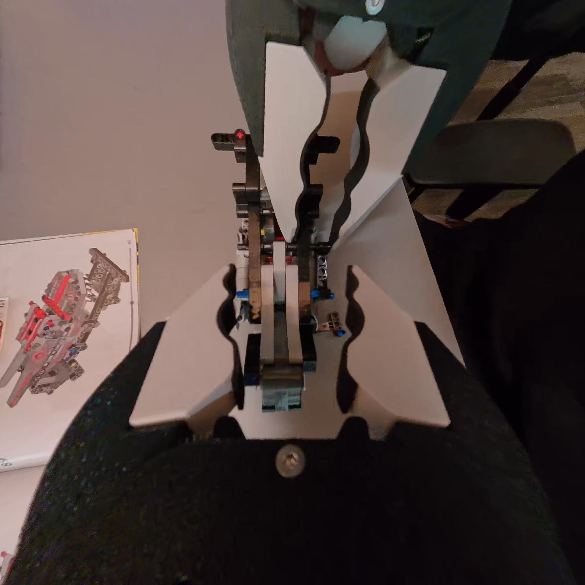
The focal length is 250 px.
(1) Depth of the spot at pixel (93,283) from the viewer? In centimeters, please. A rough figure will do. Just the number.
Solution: 22
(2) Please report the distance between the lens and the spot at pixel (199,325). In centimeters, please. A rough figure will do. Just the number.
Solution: 9
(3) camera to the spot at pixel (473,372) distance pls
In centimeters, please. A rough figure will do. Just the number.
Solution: 23
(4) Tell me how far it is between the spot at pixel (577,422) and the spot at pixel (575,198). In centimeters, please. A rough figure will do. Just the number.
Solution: 18
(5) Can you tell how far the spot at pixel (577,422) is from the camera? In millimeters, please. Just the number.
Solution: 181
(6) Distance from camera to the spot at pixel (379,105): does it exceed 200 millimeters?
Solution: No.
